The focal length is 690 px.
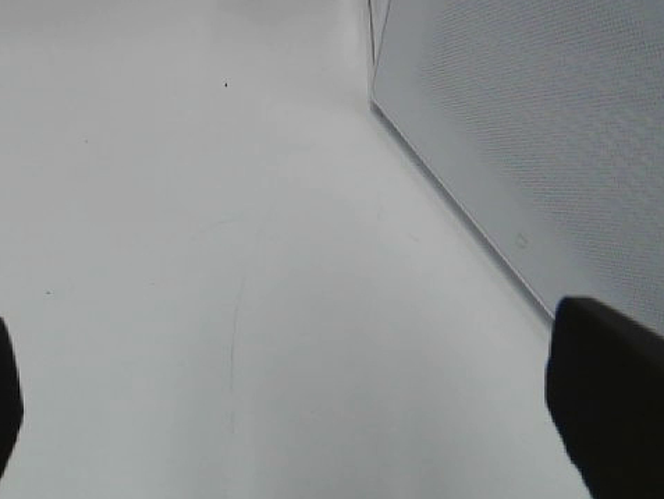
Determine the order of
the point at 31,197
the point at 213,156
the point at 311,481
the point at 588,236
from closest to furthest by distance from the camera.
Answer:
the point at 311,481, the point at 588,236, the point at 31,197, the point at 213,156

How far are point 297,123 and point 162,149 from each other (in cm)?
10.6

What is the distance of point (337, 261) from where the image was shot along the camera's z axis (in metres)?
0.448

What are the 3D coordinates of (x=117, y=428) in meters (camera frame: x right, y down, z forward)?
(-0.113, 0.094, 0.361)

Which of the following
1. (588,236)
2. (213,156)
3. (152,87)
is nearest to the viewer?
(588,236)

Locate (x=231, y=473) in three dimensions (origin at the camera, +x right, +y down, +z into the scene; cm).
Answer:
(-5.1, 11.4, 35.4)

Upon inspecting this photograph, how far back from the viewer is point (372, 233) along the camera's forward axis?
466 millimetres

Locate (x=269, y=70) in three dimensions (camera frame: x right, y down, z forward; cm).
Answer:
(-5.2, -14.9, 56.5)

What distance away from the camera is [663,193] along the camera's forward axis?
33.0 cm

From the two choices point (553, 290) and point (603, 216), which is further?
point (553, 290)

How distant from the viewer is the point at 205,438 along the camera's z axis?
1.194 feet

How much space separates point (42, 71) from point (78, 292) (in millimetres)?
221

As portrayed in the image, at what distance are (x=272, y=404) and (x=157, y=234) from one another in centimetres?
14.0

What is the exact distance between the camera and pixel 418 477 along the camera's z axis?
0.366 meters

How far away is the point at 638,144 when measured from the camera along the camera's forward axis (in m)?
0.333

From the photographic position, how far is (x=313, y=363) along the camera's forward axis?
399mm

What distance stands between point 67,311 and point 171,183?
120mm

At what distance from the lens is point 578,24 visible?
340 mm

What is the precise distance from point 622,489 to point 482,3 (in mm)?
338

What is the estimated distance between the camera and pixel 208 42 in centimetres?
57.9

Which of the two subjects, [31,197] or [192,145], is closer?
[31,197]

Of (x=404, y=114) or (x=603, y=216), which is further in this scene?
(x=404, y=114)

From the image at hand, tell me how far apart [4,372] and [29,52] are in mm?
508
